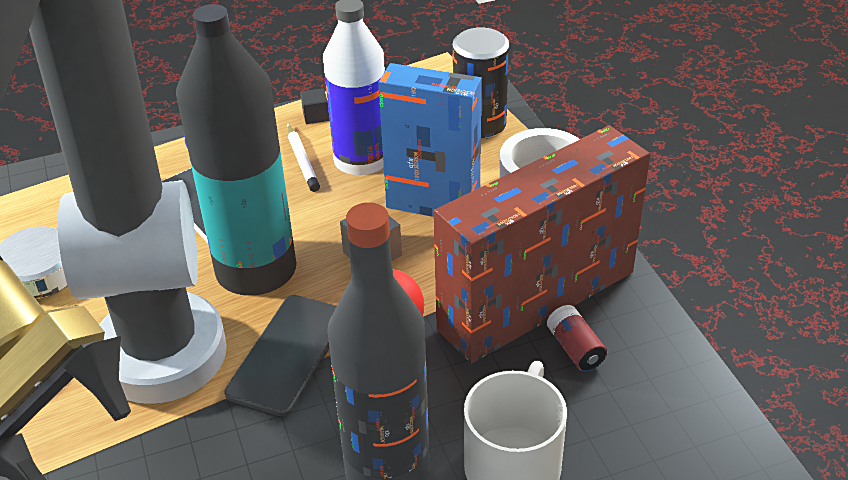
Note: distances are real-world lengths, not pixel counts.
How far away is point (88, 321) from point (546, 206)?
437mm

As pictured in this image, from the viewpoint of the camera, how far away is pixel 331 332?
832mm

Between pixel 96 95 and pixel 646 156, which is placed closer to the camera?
pixel 96 95

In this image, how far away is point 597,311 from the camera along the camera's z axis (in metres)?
1.106

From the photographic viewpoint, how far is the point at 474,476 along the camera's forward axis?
93.7 centimetres

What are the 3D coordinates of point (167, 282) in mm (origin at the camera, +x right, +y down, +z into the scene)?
(-225, 37, 949)

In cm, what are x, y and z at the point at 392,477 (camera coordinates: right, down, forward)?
(-2.7, 20.1, 91.5)

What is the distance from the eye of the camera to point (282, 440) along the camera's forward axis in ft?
3.266

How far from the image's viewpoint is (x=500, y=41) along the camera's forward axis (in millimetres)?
1261

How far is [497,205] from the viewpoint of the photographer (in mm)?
985

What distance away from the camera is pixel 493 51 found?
1245 millimetres

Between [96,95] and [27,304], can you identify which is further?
[96,95]

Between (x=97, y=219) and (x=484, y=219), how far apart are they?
33.5 centimetres

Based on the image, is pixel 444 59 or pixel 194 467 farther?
pixel 444 59

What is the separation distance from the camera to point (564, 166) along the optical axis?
102.5 centimetres

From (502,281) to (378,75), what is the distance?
319mm

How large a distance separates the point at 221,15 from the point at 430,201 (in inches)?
13.73
